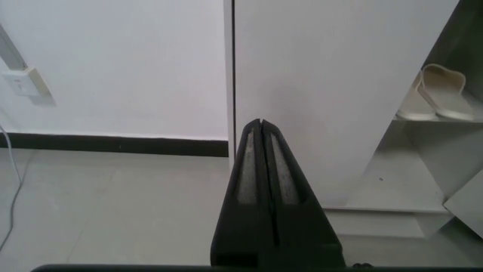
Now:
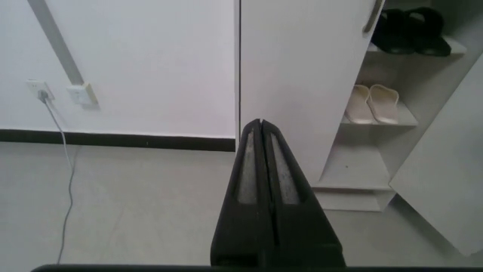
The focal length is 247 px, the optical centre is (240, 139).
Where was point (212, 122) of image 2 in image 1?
[200, 120]
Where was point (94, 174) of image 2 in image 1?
[48, 187]
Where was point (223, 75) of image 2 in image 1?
[213, 54]
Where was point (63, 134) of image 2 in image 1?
[7, 135]
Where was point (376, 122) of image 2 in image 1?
[438, 117]
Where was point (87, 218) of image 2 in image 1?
[28, 250]
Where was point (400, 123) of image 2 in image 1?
[475, 119]
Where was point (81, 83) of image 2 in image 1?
[23, 68]
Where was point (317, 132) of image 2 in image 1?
[354, 133]
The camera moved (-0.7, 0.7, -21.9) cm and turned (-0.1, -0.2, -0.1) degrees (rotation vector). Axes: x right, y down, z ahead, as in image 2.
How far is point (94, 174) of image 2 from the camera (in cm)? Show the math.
Same point in image 1: (48, 187)
Lens distortion: small
Without the rotation = (48, 187) rotated by (0.1, 0.2, 0.1) degrees = (49, 186)
Disparity in x = 49 - 94 = -45 px
Pixels from centre = 49 - 240 = -191 px
Depth = (focal length · move right - pixels from centre · move ahead) / disparity = (247 · (-0.7) - (-191) · (-21.9)) / (-45) = (-172.9 - 4182.9) / (-45) = -4355.8 / (-45) = 96.8 cm
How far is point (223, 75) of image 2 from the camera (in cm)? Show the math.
Same point in image 1: (213, 54)
Lens distortion: small
Without the rotation = (213, 54) rotated by (0.1, 0.2, 0.1) degrees = (214, 54)
Disparity in y = 54 - 75 = -21 px
Pixels from centre = 54 - 139 = -85 px
Depth = (focal length · move down - pixels from centre · move ahead) / disparity = (247 · 0.7 - (-85) · (-21.9)) / (-21) = (172.9 - 1861.5) / (-21) = -1688.6 / (-21) = 80.4 cm
